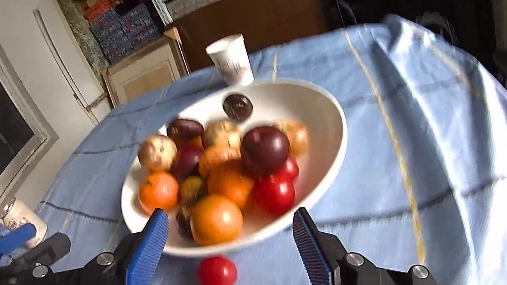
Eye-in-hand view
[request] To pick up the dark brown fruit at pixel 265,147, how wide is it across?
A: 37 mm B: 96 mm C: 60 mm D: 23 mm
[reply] A: 37 mm
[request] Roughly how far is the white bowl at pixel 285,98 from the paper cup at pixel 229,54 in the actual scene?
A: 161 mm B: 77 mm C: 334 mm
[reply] A: 161 mm
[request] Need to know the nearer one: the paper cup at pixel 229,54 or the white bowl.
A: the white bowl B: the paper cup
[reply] A: the white bowl
